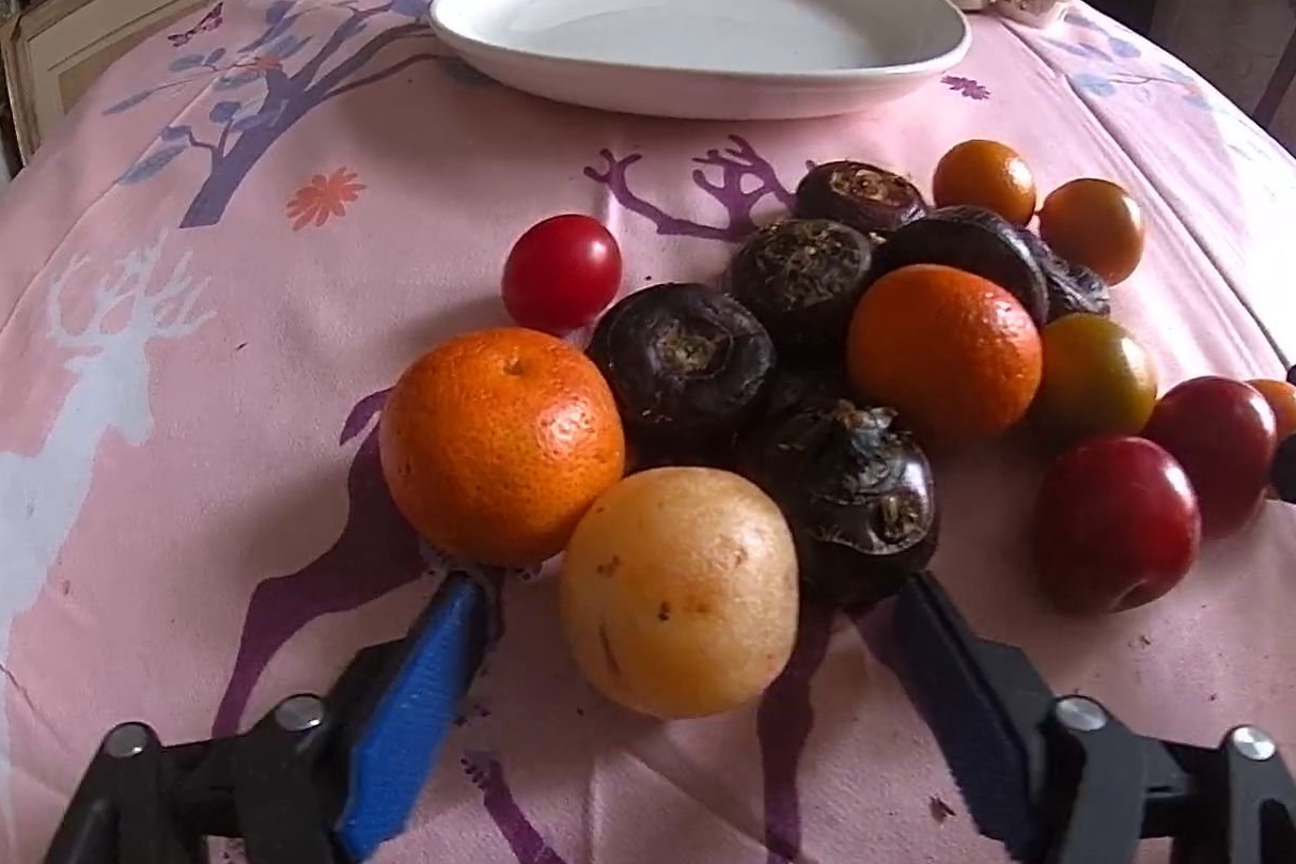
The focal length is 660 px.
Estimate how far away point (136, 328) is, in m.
0.16
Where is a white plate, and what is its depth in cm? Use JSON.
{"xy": [723, 27], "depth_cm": 29.9}
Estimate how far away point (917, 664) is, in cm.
9.4
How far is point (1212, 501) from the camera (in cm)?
11.6
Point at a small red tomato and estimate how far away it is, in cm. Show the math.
Pixel: (563, 268)
Edges: (507, 259), (619, 287)
Size in pixels = sqrt((619 - 507)^2 + (287 - 259)^2) = 115 px
Physical size: about 2.8 cm
Depth = focal length * physical size / size in pixels = 660 * 2.8 / 115 = 16.1 cm
